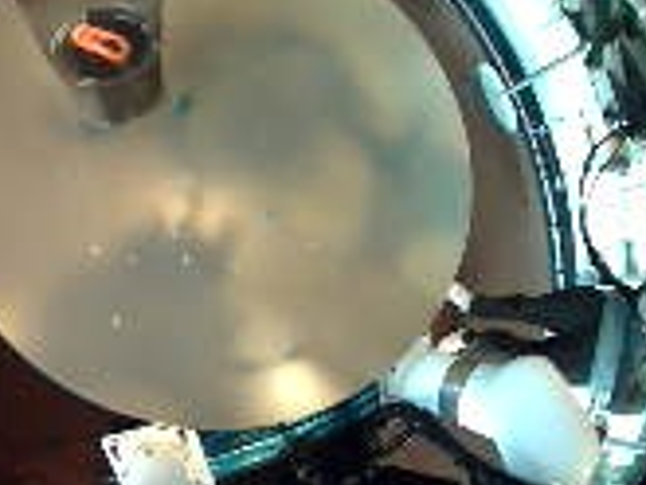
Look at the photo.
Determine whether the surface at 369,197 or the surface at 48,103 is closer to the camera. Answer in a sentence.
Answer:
Weighing the surface at 369,197 against the surface at 48,103 for camera distance, the nearer is the surface at 48,103.
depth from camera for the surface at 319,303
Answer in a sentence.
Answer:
The surface at 319,303 is at a depth of 39.3 centimeters.
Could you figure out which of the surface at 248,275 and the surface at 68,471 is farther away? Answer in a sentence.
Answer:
From the camera's viewpoint, the farther of the surface at 248,275 and the surface at 68,471 is the surface at 68,471.
